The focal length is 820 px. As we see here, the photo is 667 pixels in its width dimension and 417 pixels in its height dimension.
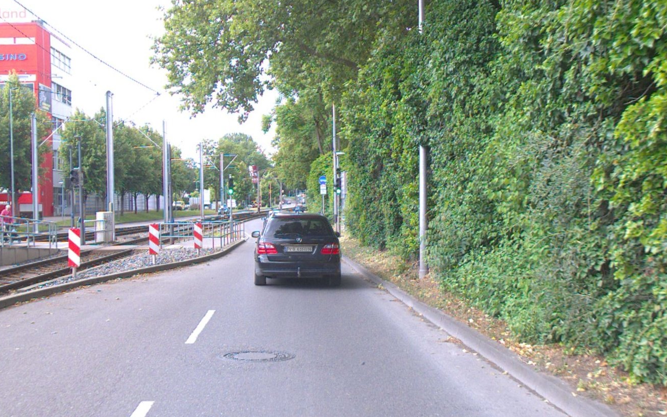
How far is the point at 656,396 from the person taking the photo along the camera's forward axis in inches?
235

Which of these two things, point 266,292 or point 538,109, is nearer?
point 538,109

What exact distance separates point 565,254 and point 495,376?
4.22 feet

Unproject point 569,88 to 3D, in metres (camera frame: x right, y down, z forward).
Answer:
(1.93, -0.93, 6.75)

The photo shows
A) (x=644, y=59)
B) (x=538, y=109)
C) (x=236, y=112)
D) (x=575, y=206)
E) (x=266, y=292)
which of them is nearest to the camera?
(x=644, y=59)

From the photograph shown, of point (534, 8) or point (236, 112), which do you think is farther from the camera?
point (236, 112)

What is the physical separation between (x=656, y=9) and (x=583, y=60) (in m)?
1.29

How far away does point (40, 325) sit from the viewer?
35.2ft

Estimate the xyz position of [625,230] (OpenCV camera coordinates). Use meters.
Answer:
(2.17, 0.16, 6.16)

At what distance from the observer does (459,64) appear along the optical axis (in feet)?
40.3

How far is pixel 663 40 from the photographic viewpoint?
5.49m

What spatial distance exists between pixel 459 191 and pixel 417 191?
10.2 ft

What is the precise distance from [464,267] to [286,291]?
14.8 ft

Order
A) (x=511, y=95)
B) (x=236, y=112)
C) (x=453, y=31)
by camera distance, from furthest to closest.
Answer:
(x=236, y=112)
(x=453, y=31)
(x=511, y=95)

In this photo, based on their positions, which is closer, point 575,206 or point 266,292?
point 575,206

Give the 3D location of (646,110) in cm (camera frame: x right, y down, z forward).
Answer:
(211, -63, 557)

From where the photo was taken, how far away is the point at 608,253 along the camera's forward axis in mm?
6924

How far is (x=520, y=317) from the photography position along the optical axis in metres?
8.54

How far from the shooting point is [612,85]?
616cm

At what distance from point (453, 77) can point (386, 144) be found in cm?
586

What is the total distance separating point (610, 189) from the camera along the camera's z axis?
6.67 meters

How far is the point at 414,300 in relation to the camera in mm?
13520

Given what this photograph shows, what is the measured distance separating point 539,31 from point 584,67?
602 millimetres
